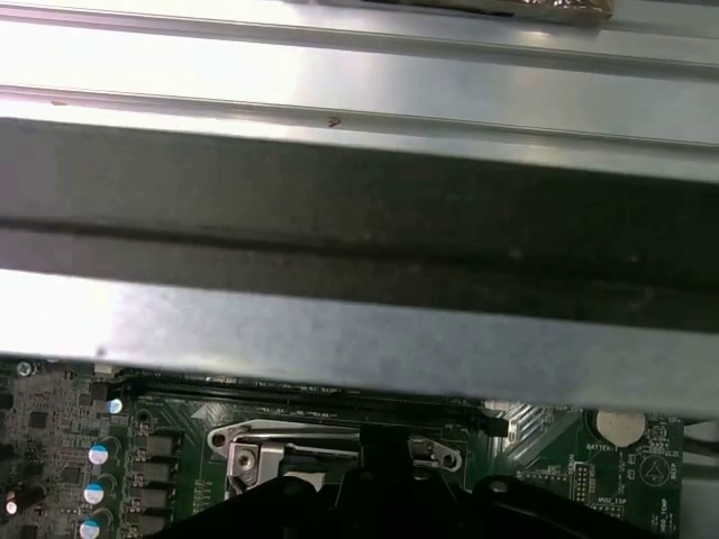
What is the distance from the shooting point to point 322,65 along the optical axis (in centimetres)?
21.3

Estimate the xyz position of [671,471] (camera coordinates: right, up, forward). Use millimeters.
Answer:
(129, -81, 181)

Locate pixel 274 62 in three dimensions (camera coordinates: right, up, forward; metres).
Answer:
(-0.039, 0.102, 0.213)

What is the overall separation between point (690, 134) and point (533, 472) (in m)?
0.177

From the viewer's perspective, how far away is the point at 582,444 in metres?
0.181

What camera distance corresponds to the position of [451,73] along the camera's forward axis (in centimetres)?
21.4

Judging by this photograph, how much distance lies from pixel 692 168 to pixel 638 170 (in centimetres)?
2.7

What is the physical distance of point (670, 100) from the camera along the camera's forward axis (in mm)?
214

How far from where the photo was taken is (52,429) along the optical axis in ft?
0.590

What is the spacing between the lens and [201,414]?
0.181m

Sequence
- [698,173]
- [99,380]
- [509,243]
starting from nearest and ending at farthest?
[509,243]
[99,380]
[698,173]

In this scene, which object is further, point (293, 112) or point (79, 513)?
point (293, 112)

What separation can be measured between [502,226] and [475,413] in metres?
0.157

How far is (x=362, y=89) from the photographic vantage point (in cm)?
21.3

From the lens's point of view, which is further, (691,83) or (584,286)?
(691,83)

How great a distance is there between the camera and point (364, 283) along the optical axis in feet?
0.115

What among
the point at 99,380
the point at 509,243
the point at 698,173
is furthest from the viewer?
the point at 698,173

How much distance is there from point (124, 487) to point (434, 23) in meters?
0.249

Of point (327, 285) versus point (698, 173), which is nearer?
point (327, 285)

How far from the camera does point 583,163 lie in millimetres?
214

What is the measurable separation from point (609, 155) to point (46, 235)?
9.40 inches

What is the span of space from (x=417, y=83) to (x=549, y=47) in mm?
67

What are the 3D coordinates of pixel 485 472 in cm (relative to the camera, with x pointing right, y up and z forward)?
(5.3, -8.0, 18.0)
